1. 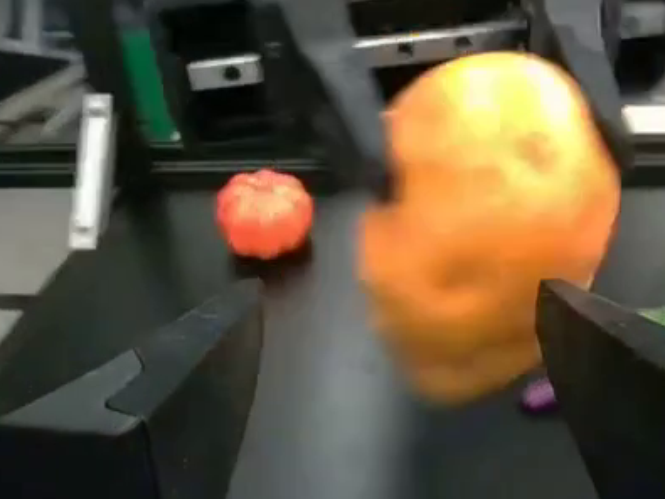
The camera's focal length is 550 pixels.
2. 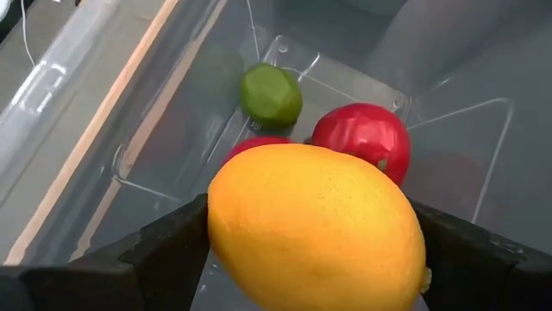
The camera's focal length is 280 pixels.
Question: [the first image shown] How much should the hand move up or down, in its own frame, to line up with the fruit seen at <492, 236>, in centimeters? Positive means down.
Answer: -1.2

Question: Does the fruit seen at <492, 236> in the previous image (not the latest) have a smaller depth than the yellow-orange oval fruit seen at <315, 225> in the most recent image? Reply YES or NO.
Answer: NO

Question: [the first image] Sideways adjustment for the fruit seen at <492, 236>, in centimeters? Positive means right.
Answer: +1.6

